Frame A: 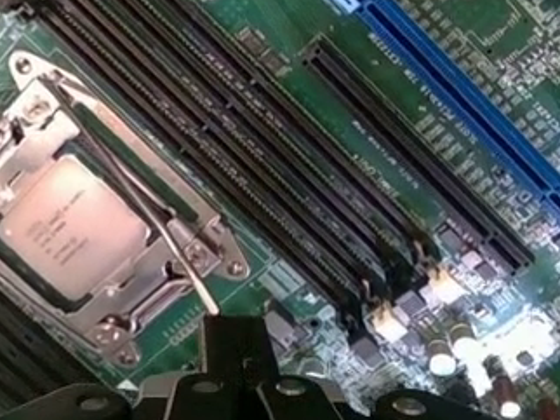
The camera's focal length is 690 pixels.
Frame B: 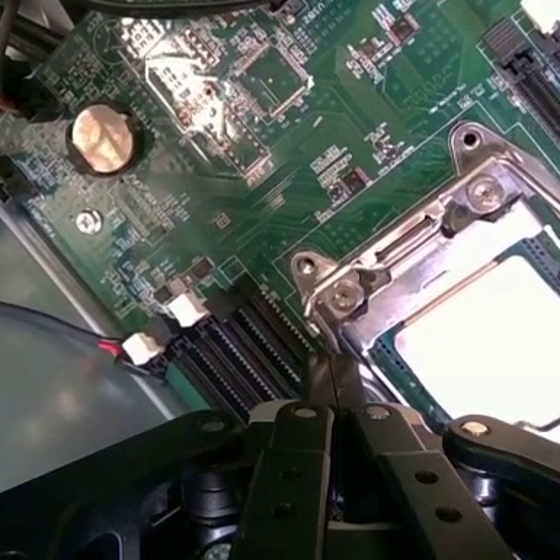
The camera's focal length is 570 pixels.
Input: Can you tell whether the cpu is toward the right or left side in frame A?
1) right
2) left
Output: 2)
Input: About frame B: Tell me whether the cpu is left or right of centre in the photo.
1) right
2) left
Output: 1)
